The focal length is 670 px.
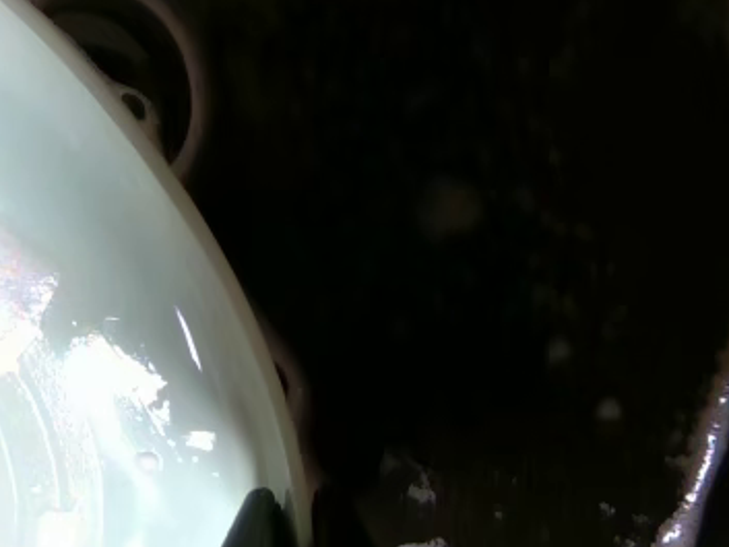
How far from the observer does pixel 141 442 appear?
10.2 cm

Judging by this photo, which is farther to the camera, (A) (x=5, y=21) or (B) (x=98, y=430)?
(B) (x=98, y=430)

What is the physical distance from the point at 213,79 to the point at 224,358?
3.9 cm

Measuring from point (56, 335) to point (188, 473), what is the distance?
3.0 cm

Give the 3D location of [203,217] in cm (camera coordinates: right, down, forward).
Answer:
(-2.3, -0.8, 9.1)

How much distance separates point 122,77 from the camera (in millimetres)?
86

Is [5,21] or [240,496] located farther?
[240,496]

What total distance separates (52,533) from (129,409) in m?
0.03

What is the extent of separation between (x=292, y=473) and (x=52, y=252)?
4.8 centimetres

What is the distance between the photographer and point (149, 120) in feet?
0.29

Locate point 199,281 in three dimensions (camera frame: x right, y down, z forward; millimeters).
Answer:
(-24, 1, 93)

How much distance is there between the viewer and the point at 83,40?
0.08 metres

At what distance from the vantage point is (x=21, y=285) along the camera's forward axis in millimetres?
97

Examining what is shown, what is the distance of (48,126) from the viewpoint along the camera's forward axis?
88 millimetres

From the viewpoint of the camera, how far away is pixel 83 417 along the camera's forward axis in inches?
4.02

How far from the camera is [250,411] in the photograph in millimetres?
98

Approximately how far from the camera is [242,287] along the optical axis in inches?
3.68

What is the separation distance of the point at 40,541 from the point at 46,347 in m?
0.04

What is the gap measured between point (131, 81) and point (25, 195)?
0.079ft

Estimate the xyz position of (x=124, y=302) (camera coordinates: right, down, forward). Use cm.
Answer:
(-3.6, 0.4, 9.6)
